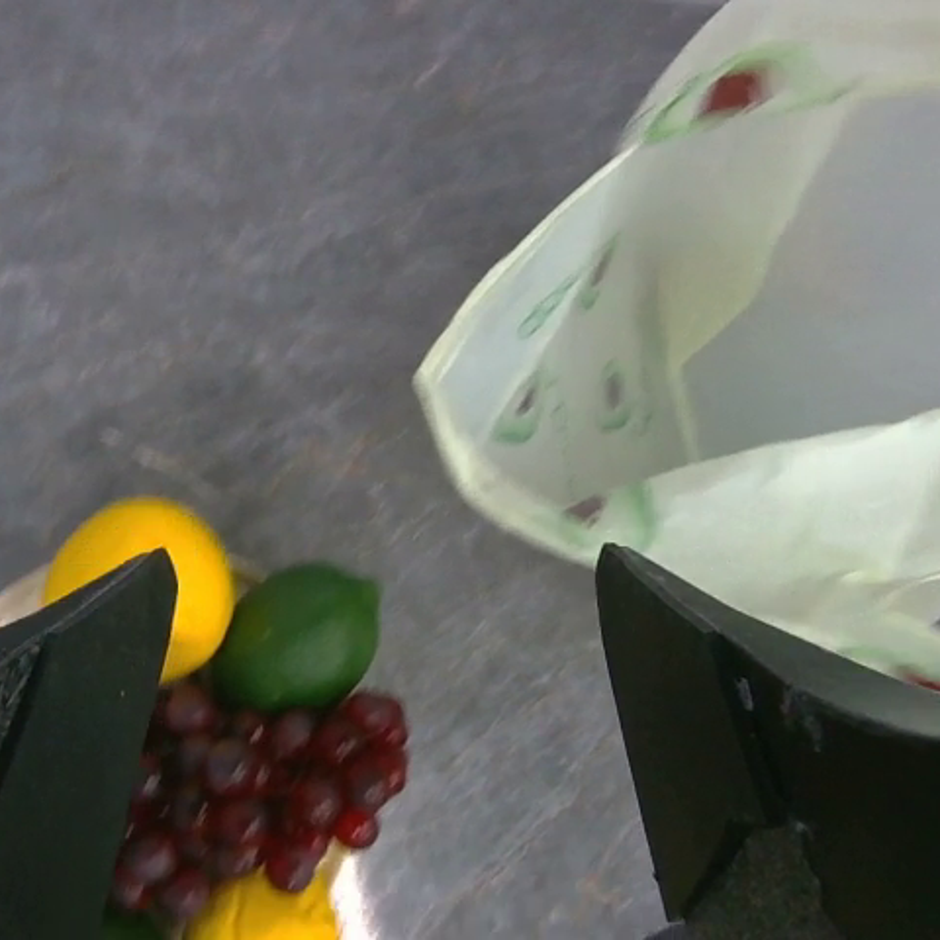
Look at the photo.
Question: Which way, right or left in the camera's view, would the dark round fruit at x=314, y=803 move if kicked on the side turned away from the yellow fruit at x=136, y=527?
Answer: left

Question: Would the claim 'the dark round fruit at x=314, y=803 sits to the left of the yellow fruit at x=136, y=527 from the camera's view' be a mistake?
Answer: yes

